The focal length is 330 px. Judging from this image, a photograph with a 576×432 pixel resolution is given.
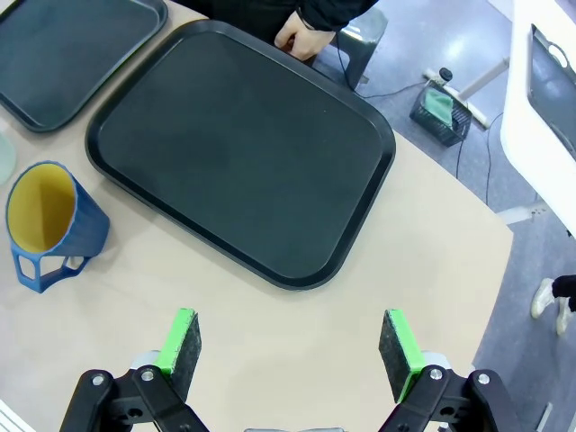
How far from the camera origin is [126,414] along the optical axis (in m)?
0.080

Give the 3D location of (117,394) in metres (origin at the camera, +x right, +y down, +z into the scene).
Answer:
(-0.052, 0.053, 0.080)

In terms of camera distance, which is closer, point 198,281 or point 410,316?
point 198,281

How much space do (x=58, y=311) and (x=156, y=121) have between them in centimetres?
25.4

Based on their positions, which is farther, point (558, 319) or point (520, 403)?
point (558, 319)

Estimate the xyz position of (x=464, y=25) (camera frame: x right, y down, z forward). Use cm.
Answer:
(127.1, -142.5, 180.4)

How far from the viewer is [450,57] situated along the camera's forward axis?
1.676m

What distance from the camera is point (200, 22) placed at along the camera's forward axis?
1.257 ft

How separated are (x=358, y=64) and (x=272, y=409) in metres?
1.189

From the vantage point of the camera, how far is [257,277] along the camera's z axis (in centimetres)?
35.3

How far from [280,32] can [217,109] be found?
0.217 m

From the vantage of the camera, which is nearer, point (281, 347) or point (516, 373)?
point (281, 347)

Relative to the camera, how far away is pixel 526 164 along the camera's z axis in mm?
502

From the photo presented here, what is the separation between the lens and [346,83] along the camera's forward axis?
1.374m

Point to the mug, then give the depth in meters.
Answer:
(49, 226), 0.272 meters

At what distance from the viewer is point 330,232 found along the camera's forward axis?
37.8 centimetres

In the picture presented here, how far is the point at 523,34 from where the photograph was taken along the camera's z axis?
2.015 feet

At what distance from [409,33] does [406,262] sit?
180.7cm
